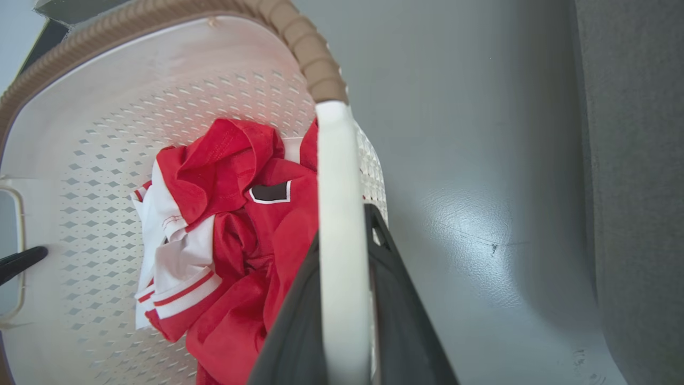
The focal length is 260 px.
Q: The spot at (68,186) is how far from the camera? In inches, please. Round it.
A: 8 inches
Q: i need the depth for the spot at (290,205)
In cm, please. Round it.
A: 18 centimeters
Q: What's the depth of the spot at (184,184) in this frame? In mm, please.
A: 200 millimeters
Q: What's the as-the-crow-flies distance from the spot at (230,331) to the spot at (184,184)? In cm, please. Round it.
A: 11 centimeters
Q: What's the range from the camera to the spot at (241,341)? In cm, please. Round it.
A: 16 centimeters
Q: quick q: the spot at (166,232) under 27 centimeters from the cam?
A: Yep
